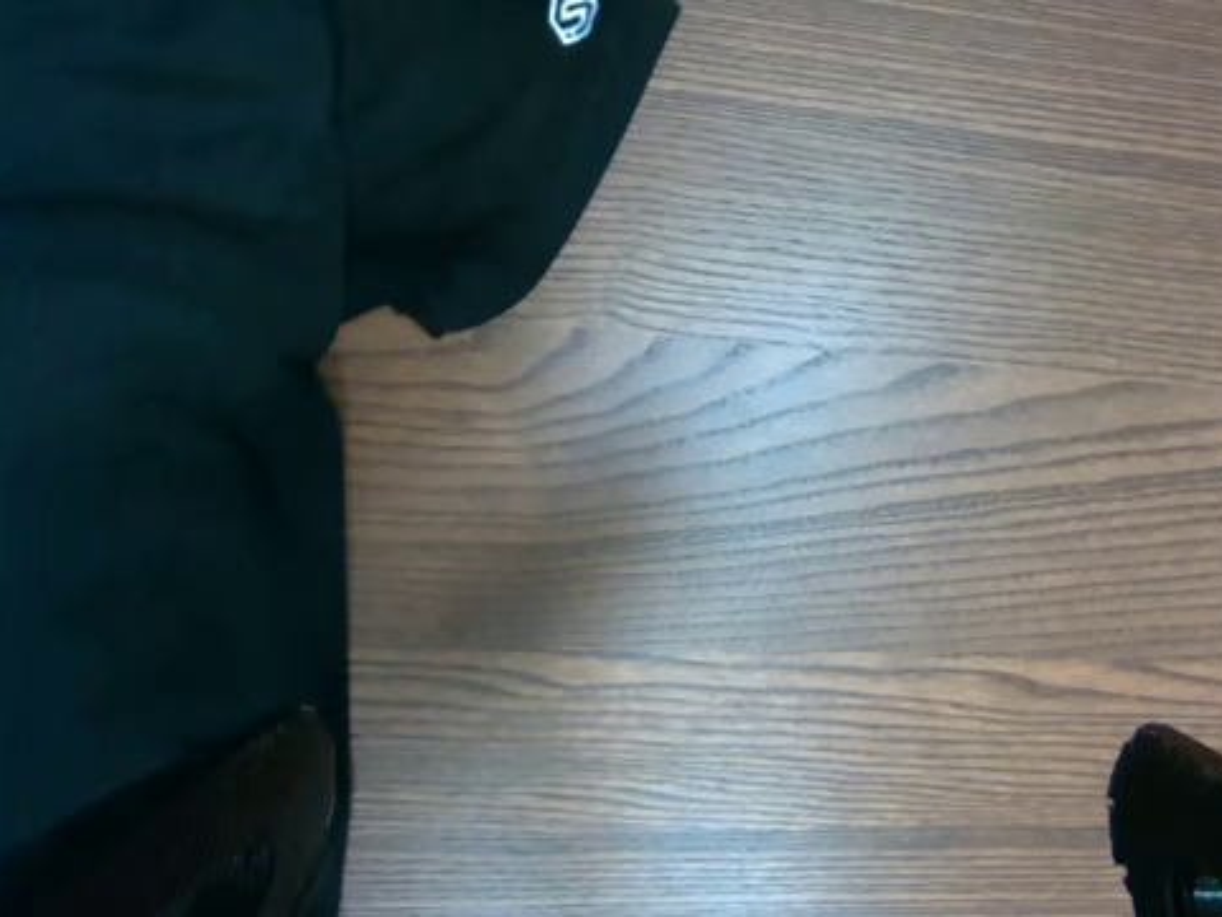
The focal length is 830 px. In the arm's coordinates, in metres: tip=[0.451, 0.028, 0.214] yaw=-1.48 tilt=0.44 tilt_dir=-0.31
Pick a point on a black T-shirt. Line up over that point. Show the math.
Black T-shirt: pixel (225, 169)
Where the gripper would land: (622, 516)
Gap right in the image ≈ -0.125 m
Gap up in the image ≈ 0.114 m
Image right, in the arm's axes = (cos(yaw), sin(yaw)) = (cos(-1.48), sin(-1.48)) = (0.091, -0.996)
Image up, in the arm's axes = (-sin(yaw), cos(yaw)) = (0.996, 0.091)
Move = gap right · image right + gap up · image up = -0.125 · (0.091, -0.996) + 0.114 · (0.996, 0.091) = (0.102, 0.135) m
Target = tip + move = (0.451, 0.028) + (0.102, 0.135) = (0.553, 0.163) m
Length of the move = √(0.102² + 0.135²) = 0.169 m
Lined up already (within 0.02 m)? 0.169 ≥ 0.02, so no
